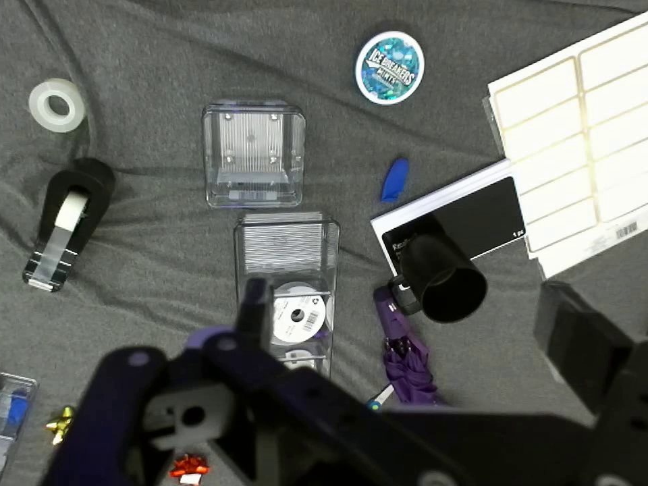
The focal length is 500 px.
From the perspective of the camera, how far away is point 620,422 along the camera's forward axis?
0.085m

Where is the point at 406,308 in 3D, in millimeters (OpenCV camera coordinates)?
(120, 96, 725)

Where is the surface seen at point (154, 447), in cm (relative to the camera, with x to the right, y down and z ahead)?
(-3.7, 4.5, 10.8)

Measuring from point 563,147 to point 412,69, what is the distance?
0.251 m

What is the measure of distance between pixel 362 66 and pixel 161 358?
0.509 m

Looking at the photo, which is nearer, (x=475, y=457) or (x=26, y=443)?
(x=475, y=457)

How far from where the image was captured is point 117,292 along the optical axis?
0.668 meters

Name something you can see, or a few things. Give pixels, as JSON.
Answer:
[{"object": "mug", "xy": [446, 281]}]

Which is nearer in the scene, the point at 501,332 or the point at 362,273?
the point at 362,273

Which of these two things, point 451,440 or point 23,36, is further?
point 23,36

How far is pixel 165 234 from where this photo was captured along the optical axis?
63.6cm

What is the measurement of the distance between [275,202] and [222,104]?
0.457 ft

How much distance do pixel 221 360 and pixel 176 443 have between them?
2.4 centimetres

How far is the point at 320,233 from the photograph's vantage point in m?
0.668

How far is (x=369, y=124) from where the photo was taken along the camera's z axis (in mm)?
608

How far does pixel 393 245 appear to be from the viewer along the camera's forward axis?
2.243ft

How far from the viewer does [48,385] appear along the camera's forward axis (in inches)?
28.66

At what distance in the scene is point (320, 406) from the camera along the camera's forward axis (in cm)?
8.7
